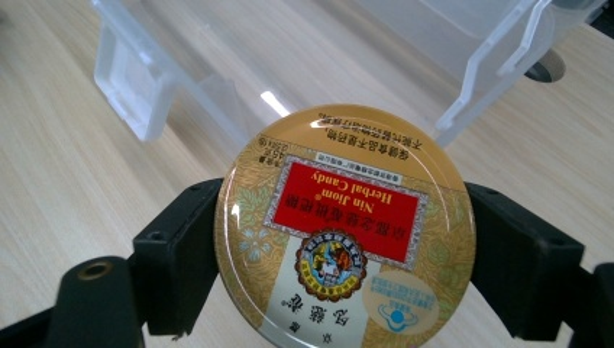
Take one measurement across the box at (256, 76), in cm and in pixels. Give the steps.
Physical size ≈ 26.5 cm
Endpoints: (94, 76), (520, 76)
Size in the image = 520 − 94 = 426 px
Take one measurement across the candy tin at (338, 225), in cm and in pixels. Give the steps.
Physical size ≈ 6.5 cm
Endpoints: (216, 225), (472, 225)
Size in the image = 472 − 216 = 256 px
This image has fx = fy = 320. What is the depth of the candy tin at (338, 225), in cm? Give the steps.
Distance from the camera = focal length × physical size ÷ size in the image = 320 × 6.5 ÷ 256 = 8.1 cm
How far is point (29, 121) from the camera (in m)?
0.26
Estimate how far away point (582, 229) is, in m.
0.24
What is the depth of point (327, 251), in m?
0.08
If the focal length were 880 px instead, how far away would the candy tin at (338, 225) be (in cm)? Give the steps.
Distance from the camera = focal length × physical size ÷ size in the image = 880 × 6.5 ÷ 256 = 22.3 cm
